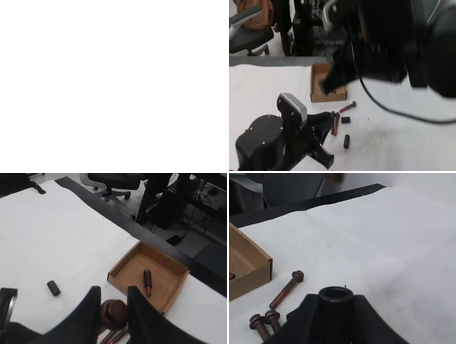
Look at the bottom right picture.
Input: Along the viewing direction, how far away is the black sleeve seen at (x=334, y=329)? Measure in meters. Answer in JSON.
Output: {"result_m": 0.109}
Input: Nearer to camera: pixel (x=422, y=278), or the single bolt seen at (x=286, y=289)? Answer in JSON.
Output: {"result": "single bolt seen at (x=286, y=289)"}
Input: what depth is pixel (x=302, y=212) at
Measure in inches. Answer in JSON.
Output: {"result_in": 21.8}
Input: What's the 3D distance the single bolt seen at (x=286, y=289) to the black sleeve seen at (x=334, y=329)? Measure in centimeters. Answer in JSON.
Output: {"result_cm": 23.2}
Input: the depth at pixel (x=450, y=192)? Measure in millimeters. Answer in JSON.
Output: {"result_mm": 690}
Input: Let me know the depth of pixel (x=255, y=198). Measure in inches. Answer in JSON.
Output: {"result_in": 63.7}
